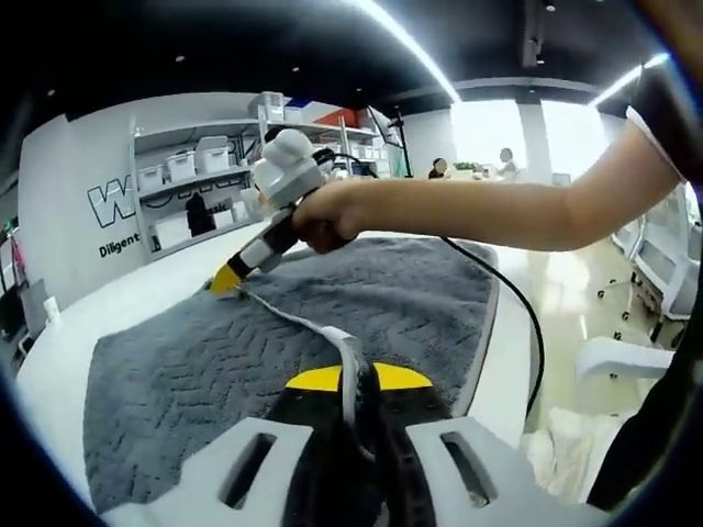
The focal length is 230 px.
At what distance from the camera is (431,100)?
4187mm

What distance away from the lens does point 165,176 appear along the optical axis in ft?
4.741

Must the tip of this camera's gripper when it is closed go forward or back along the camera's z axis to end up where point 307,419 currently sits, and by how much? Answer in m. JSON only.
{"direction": "back", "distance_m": 0.061}

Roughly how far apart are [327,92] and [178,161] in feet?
9.454

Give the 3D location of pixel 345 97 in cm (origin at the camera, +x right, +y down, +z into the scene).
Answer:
(-20.2, -307.1, 357.5)

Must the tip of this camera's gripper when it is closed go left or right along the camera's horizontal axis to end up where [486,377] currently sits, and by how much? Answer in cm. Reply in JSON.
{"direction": "right", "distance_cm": 8.9}

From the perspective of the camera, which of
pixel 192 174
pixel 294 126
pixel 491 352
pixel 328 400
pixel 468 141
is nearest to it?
pixel 328 400

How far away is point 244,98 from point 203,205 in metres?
1.686

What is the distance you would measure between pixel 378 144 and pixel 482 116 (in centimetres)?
252.1

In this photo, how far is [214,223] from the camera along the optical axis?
2.166 meters

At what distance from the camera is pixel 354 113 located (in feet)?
13.767

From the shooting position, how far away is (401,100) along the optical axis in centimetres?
413.4

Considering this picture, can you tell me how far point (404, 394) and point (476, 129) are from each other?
5.655 meters

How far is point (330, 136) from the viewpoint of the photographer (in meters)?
3.515

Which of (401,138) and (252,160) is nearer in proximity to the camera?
(401,138)

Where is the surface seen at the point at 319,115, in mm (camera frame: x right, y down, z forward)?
(-670, -2639, 3596)

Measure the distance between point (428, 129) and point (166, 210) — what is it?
532.0 centimetres

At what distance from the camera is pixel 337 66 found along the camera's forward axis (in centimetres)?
248.2

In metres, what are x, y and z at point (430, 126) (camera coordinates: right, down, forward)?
(1.718, -3.165, 4.626)

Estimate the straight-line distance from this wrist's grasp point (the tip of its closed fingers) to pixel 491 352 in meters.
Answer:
0.107

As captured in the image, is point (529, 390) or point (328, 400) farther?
point (529, 390)

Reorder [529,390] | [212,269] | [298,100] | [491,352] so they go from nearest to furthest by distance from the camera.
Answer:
[529,390]
[491,352]
[212,269]
[298,100]

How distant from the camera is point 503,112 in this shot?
3571mm

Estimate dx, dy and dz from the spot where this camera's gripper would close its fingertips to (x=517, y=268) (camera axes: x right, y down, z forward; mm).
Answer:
(223, -42, 141)

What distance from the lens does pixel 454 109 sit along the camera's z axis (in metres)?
4.176

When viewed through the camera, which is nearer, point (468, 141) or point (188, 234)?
point (188, 234)

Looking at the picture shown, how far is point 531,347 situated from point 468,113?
5.695 m
